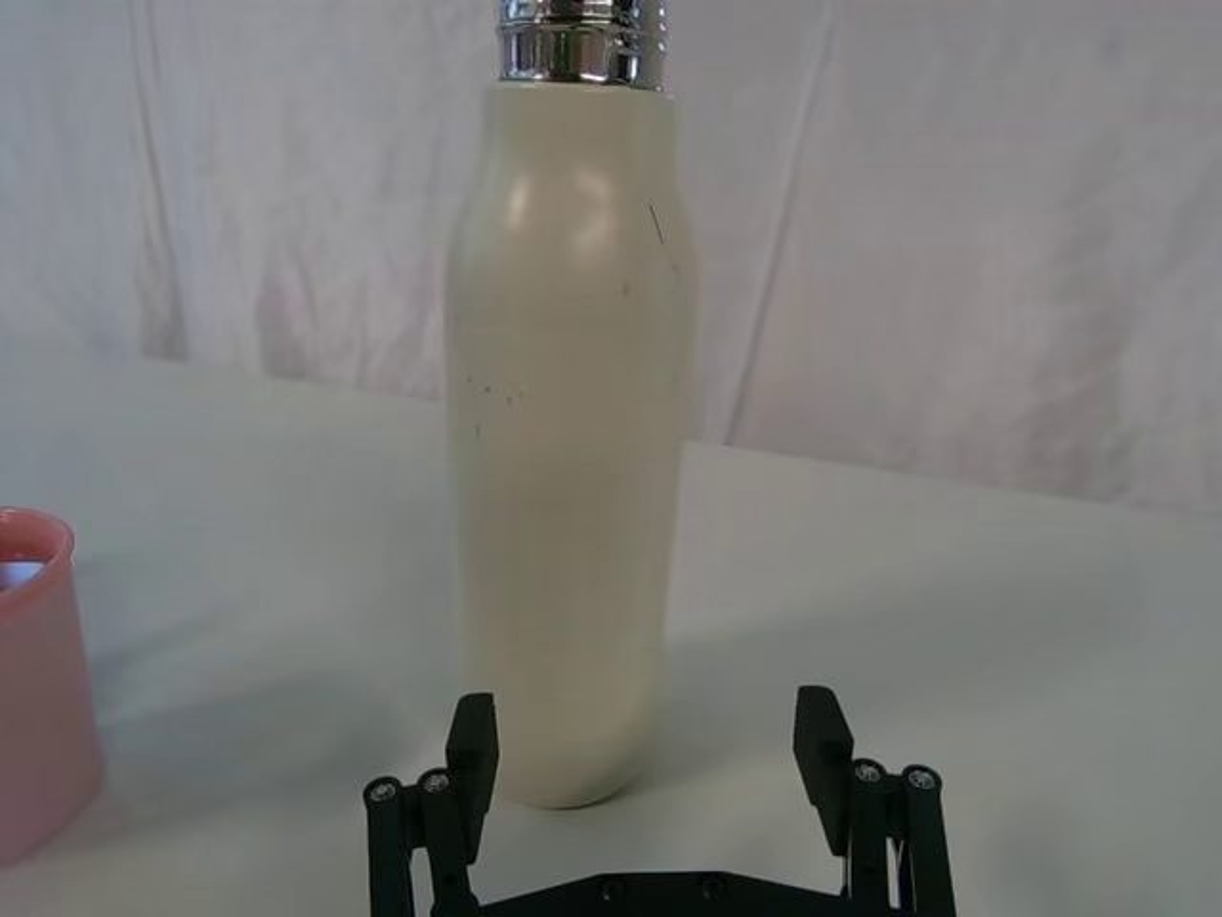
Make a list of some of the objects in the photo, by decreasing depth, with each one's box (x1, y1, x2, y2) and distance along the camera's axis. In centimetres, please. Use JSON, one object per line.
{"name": "white curtain", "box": [0, 0, 1222, 514], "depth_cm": 48.6}
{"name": "pink plastic cup", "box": [0, 508, 103, 865], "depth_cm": 21.0}
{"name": "cream metal bottle", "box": [445, 0, 695, 808], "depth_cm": 16.2}

